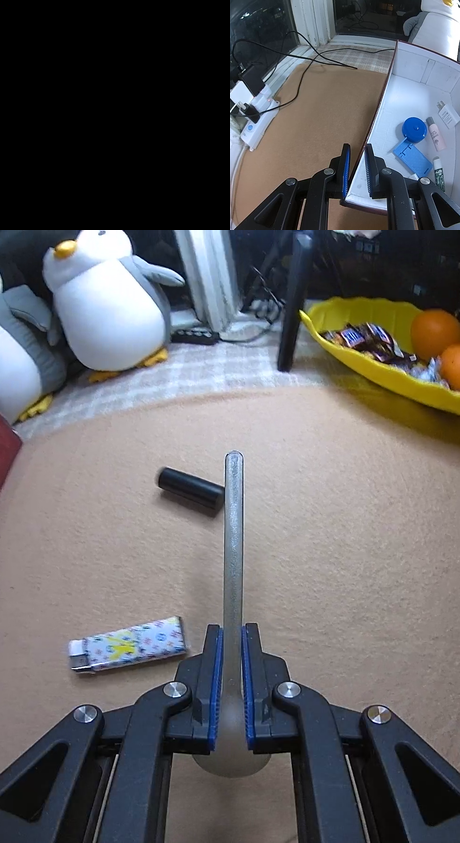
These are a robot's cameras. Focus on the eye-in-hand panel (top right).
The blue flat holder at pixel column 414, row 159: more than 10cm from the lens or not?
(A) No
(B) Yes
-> (B) Yes
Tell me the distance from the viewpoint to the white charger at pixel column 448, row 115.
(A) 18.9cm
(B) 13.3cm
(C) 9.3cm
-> (A) 18.9cm
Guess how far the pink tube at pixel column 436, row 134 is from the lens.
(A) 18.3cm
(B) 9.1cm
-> (A) 18.3cm
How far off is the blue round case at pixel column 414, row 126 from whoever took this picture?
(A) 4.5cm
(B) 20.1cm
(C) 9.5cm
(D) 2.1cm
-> (B) 20.1cm
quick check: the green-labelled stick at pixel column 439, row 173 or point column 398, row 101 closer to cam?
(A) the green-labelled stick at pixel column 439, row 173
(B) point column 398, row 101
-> (A) the green-labelled stick at pixel column 439, row 173
